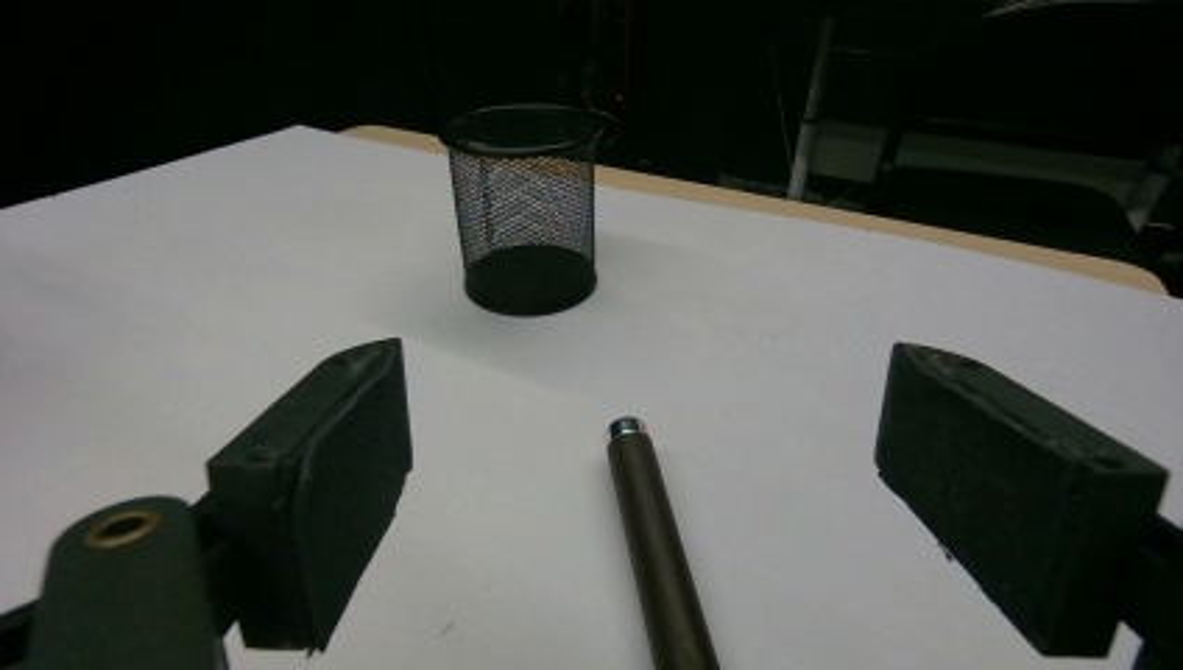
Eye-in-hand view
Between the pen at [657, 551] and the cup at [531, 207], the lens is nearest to the pen.
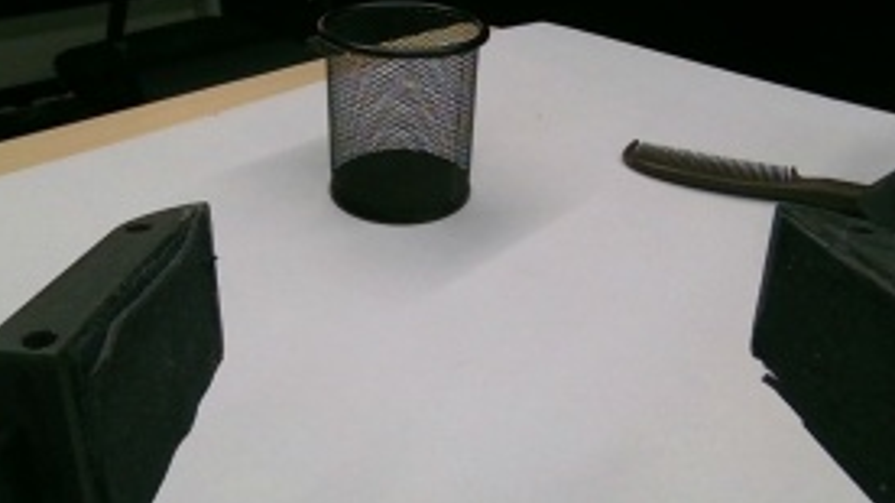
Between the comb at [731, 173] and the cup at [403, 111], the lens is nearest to the cup.
